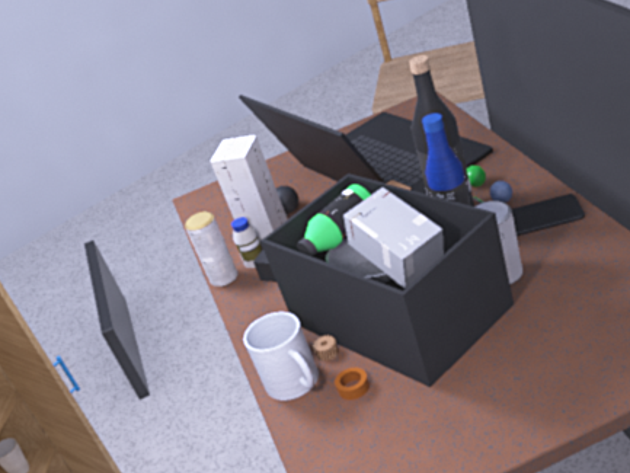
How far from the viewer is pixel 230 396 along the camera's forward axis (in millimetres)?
2611

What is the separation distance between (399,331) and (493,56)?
94.3 cm

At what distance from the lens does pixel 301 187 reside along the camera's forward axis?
1.79 metres

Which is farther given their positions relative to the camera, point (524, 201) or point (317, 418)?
point (524, 201)

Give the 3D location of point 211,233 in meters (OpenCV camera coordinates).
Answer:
(-0.179, -0.005, 1.509)

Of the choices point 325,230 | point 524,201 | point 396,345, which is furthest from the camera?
point 524,201

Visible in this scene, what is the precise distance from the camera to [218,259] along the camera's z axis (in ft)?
5.03

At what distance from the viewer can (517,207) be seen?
1.49 metres

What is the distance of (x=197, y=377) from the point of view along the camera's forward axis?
2734 mm

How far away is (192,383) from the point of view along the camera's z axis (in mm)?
2716

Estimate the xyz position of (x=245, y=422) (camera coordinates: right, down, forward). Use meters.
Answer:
(-0.204, 0.542, 2.496)

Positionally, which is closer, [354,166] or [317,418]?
[317,418]

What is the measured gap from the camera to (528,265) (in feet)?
4.47

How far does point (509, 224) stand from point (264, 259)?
450 millimetres

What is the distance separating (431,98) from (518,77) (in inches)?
19.78

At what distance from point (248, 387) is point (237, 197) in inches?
46.46

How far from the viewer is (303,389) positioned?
1.26 m
